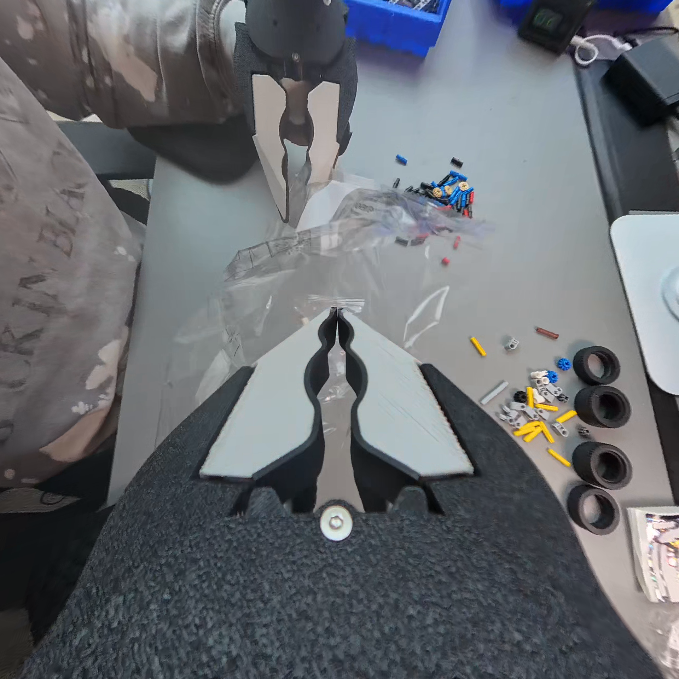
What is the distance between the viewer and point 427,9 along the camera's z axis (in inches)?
16.23

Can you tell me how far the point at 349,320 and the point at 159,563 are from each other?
3.72 inches

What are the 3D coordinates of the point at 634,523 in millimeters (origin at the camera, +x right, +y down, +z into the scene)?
(293, 183, 284)

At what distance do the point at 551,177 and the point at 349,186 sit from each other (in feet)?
1.099

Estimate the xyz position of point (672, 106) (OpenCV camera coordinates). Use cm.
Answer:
(44.9, -31.4, 38.4)

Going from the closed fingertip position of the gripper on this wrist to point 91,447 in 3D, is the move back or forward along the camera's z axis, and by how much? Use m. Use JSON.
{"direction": "forward", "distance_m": 0.182}

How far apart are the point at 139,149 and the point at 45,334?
33.7 cm

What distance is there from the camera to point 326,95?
0.221m

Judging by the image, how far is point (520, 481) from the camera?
0.205ft

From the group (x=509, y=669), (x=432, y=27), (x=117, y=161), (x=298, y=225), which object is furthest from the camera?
(x=117, y=161)

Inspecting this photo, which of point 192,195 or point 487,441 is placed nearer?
point 487,441

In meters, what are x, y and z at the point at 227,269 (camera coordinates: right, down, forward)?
(-0.130, -0.081, 0.331)

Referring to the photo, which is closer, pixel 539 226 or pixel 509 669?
pixel 509 669

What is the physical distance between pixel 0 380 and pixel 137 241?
0.192m

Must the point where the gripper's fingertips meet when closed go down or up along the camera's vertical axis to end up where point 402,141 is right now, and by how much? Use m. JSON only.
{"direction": "up", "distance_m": 0.250}

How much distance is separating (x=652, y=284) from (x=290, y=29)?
1.534 feet

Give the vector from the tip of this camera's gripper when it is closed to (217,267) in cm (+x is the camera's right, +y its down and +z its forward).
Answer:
(-14.4, -7.0, 18.2)

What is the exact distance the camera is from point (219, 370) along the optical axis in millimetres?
310

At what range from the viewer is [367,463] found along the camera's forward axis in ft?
0.235

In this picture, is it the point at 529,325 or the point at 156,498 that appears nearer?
the point at 156,498

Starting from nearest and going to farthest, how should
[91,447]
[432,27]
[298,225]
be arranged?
[298,225], [91,447], [432,27]

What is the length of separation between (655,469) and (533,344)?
0.177 meters

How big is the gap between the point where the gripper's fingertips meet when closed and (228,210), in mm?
280

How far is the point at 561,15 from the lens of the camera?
388 mm

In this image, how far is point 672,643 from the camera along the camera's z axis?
0.266m

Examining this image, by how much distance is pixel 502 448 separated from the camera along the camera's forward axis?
2.73 inches

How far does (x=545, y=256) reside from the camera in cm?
35.4
